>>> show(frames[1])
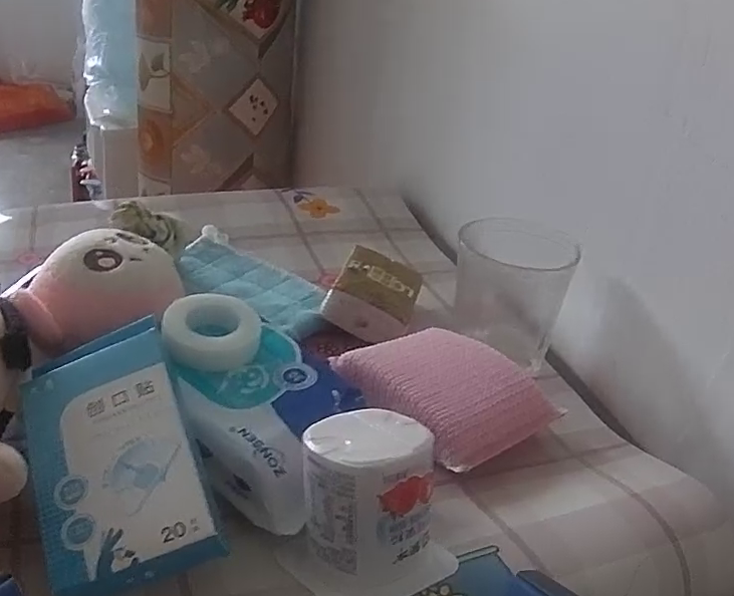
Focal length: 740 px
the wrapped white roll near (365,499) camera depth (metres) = 0.261
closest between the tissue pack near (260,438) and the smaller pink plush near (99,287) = tissue pack
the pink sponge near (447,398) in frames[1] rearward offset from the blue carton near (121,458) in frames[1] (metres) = 0.093
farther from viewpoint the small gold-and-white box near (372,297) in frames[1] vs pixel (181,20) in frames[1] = pixel (181,20) in frames[1]
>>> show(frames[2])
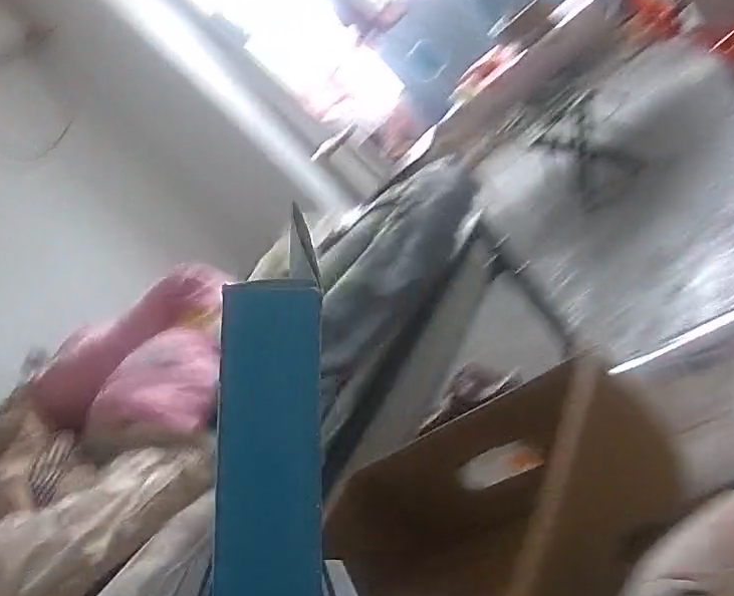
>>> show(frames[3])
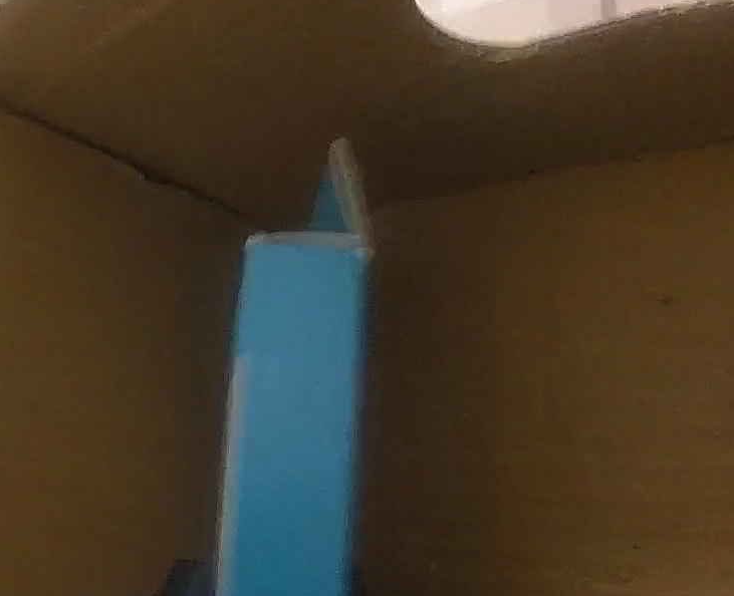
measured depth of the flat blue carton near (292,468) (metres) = 0.088
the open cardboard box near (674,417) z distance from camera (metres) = 0.122
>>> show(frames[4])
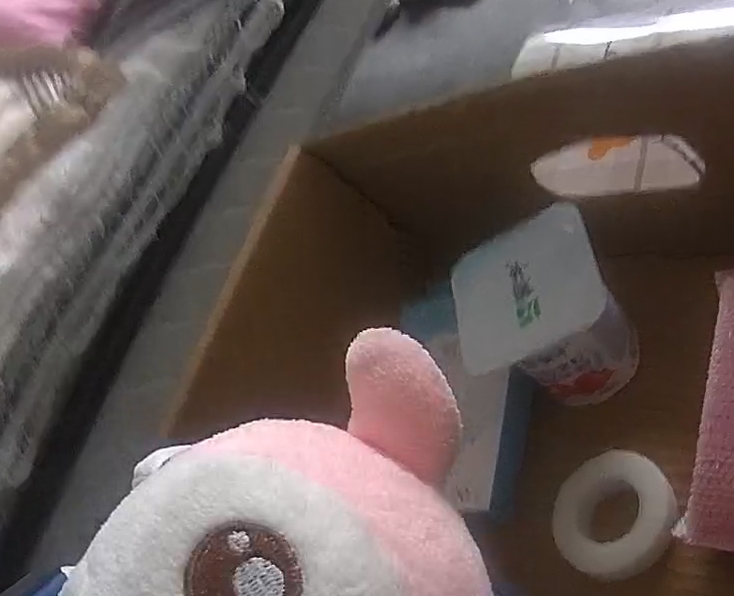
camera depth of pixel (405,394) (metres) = 0.129
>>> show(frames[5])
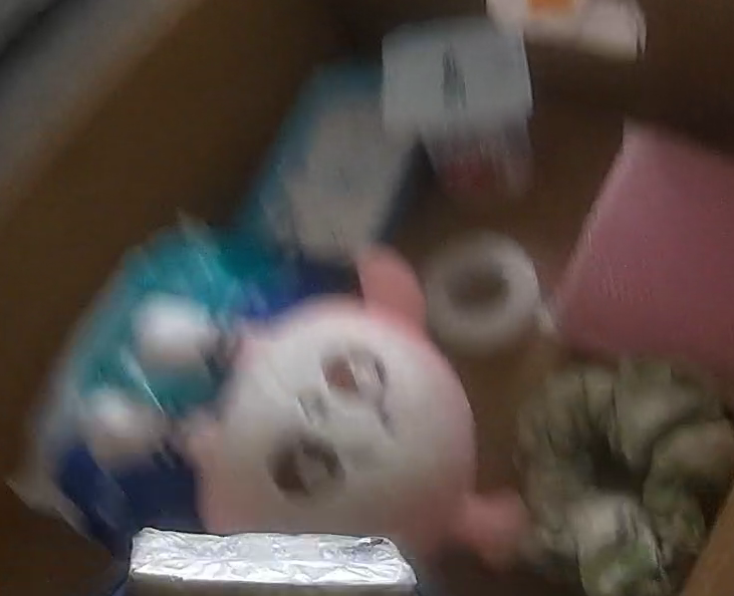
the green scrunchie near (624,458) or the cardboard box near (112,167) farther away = cardboard box
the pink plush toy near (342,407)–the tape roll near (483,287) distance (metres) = 0.113
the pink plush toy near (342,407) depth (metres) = 0.215
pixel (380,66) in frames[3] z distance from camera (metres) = 0.125
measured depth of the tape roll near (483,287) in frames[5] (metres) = 0.307
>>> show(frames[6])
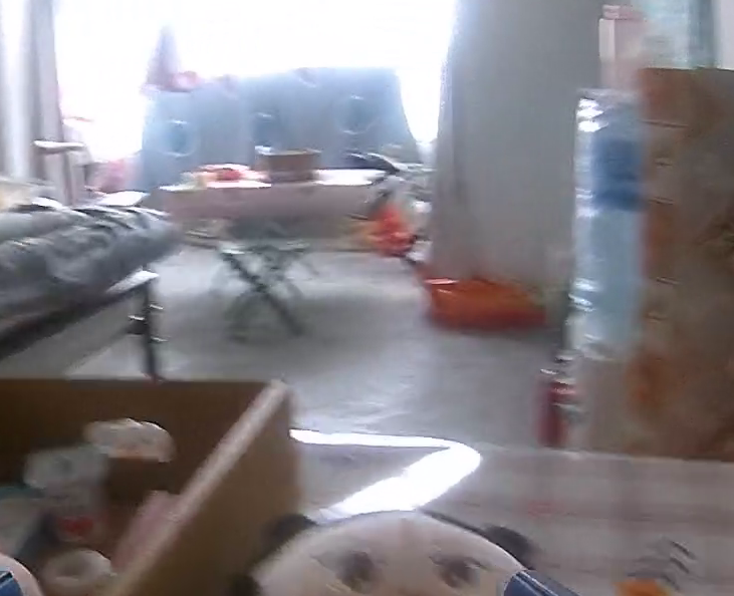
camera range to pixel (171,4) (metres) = 3.520
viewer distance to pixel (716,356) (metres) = 0.792
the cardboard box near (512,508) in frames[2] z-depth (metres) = 0.579
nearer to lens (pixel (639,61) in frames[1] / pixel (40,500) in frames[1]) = pixel (40,500) in frames[1]
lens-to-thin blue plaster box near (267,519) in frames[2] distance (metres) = 0.113
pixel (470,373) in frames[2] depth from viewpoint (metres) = 1.842
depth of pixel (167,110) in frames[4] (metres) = 0.616
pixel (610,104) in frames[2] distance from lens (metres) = 2.832
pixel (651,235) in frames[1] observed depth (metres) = 0.410
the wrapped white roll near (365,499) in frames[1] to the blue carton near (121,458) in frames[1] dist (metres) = 0.098
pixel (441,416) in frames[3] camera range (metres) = 0.149
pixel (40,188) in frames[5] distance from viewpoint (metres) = 0.259
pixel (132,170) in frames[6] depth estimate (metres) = 3.864
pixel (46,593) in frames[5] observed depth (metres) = 0.276
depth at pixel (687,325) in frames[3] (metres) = 0.125
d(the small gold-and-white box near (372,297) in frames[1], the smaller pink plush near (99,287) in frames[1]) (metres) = 0.169
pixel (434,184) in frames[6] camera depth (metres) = 2.624
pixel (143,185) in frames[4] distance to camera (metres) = 0.605
